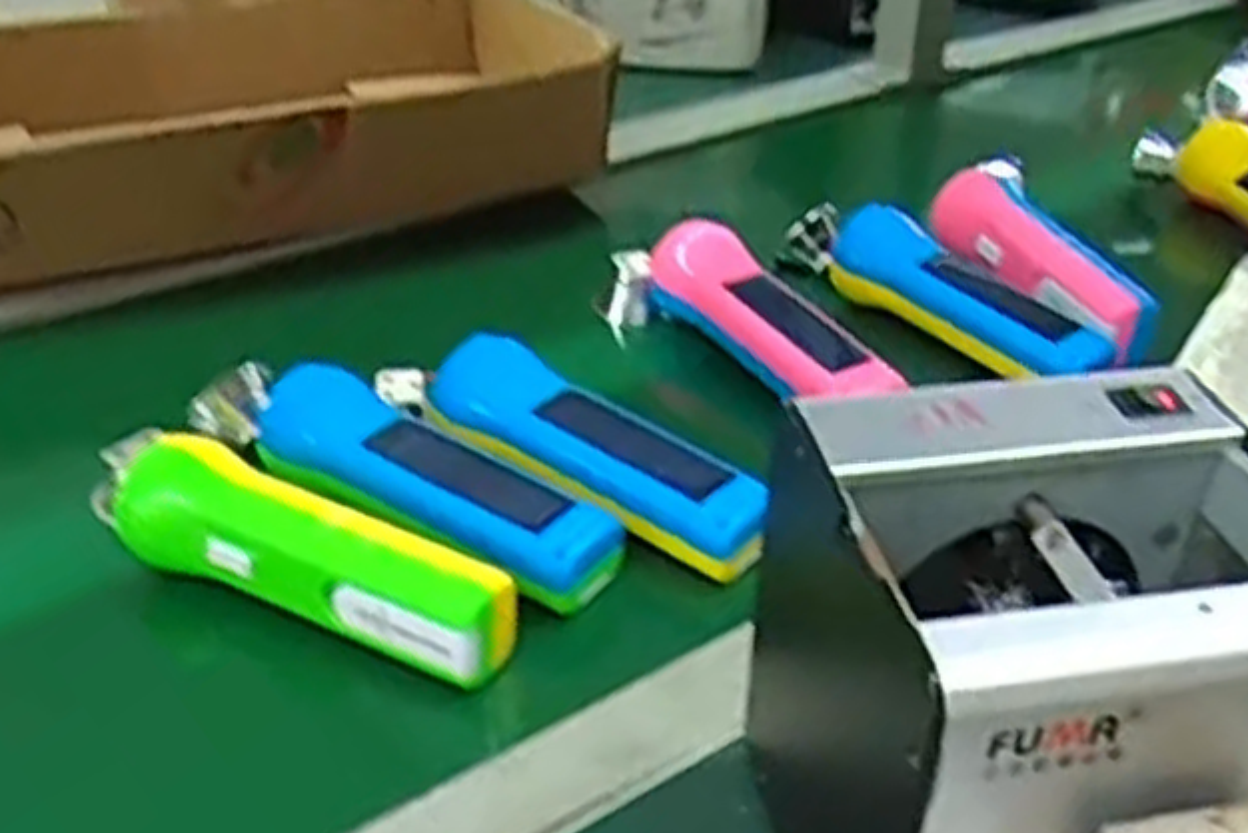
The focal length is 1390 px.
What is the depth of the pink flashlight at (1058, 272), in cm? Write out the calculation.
Edge pixels: (952, 174), (1141, 362)
Actual span ~ 14.7 cm
Apparent span = sqrt((1141 - 952)**2 + (362 - 174)**2) = 267 px
Distance from the camera = focal length * actual span / apparent span = 1390 * 14.7 / 267 = 76.5 cm
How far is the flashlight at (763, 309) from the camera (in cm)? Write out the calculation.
Edge pixels: (670, 227), (899, 390)
Actual span ~ 14.0 cm
Apparent span = sqrt((899 - 670)**2 + (390 - 227)**2) = 281 px
Distance from the camera = focal length * actual span / apparent span = 1390 * 14.0 / 281 = 69.3 cm
